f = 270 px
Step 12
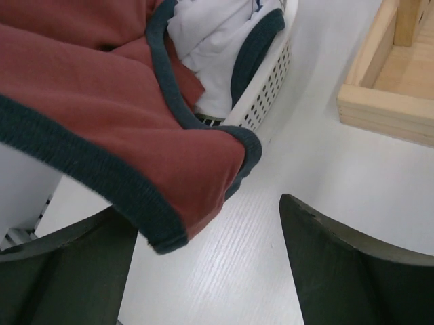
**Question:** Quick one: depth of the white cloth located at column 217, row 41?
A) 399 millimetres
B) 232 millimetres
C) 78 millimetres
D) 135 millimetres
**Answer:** B

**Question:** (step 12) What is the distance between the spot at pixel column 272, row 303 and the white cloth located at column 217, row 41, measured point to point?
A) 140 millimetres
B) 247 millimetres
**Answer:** B

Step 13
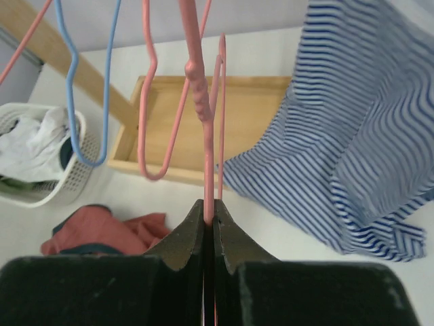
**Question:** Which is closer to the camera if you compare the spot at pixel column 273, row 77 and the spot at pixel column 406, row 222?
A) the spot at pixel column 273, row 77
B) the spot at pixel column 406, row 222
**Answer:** B

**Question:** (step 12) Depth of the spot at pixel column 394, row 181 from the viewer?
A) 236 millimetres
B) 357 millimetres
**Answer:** A

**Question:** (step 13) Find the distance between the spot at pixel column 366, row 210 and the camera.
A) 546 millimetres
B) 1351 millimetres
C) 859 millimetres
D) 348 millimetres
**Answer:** D

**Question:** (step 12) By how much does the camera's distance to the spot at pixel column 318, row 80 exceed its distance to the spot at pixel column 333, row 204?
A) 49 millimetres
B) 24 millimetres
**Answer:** A

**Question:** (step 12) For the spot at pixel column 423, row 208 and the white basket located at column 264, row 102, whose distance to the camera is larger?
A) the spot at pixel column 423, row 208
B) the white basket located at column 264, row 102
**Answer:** B

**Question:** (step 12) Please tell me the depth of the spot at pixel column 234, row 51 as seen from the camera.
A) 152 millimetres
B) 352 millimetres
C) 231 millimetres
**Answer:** C

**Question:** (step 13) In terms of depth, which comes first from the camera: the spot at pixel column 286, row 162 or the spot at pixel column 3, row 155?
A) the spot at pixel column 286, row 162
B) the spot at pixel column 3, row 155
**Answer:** A

